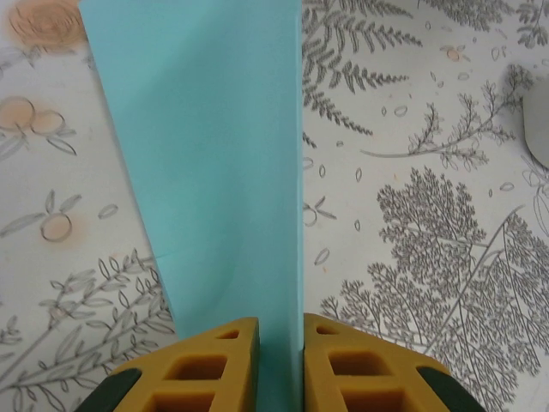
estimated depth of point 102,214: 0.104 meters.
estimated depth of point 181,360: 0.070 meters.
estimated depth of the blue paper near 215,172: 0.114 meters.
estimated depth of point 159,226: 0.107 meters.
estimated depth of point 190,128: 0.118 meters.
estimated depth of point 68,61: 0.121 meters.
